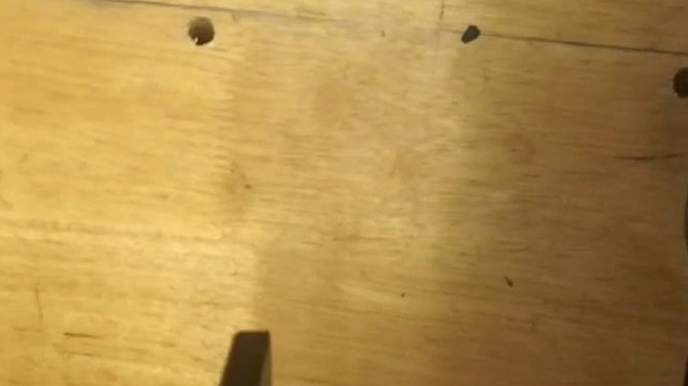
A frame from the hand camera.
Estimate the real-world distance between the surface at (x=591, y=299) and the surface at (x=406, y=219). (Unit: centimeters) about 6.4 centimeters
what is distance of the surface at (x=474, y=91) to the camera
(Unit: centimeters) about 25.6 centimeters
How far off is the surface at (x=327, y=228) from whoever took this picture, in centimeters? about 25.7 centimeters
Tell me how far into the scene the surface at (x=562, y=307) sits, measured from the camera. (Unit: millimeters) about 247 millimeters
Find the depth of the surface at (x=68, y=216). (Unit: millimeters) about 266 millimeters
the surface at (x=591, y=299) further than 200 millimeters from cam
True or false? true
